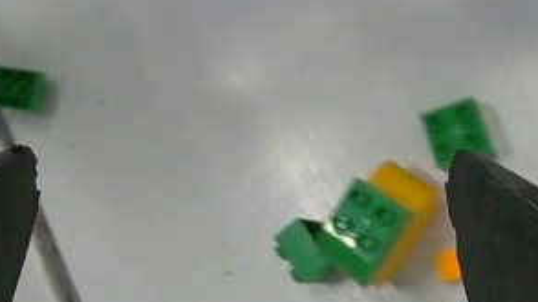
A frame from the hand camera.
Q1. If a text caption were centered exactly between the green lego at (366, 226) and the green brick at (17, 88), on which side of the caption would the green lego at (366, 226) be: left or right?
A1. Right.

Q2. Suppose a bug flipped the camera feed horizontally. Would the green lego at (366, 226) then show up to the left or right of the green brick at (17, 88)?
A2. Left.

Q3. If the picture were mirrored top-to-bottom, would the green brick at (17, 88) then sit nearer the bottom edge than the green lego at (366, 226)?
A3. Yes.

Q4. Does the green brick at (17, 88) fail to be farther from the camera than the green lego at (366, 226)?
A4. No.

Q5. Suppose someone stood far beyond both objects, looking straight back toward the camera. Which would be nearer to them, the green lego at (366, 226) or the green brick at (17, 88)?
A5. The green brick.

